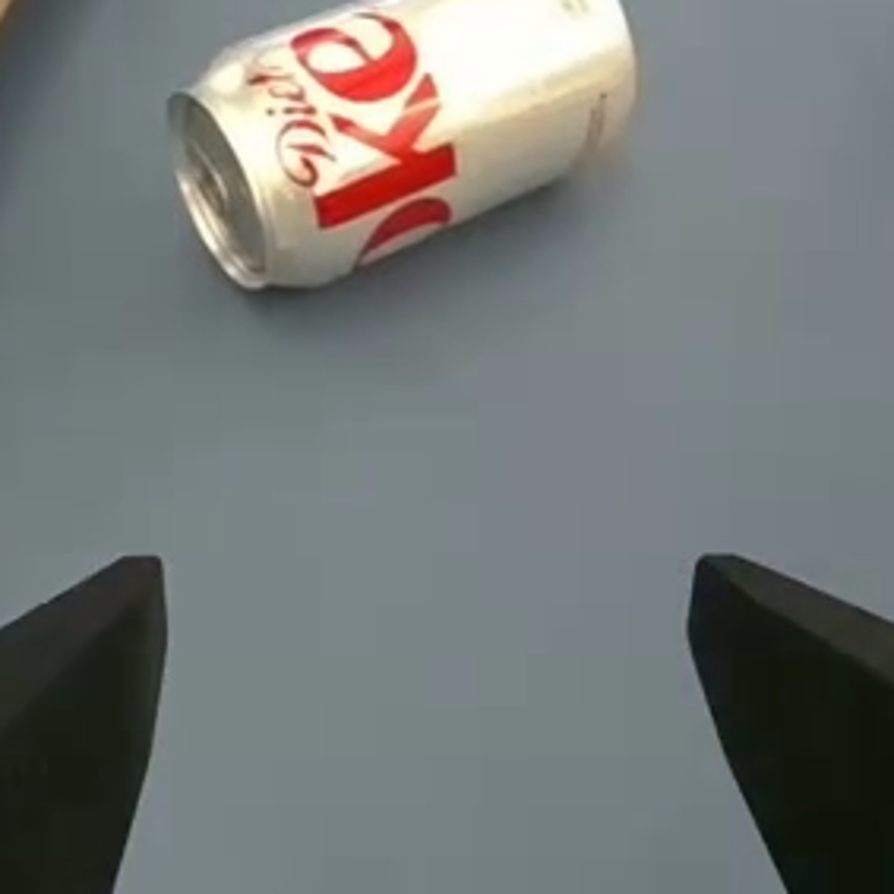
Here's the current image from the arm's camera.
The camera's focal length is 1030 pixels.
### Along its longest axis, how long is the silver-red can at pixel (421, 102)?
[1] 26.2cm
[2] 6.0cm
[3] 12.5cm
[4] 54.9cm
[3] 12.5cm

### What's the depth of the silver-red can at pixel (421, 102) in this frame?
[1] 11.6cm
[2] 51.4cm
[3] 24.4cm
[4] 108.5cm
[3] 24.4cm

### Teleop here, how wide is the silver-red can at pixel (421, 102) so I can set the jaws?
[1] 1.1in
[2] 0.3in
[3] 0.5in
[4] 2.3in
[4] 2.3in

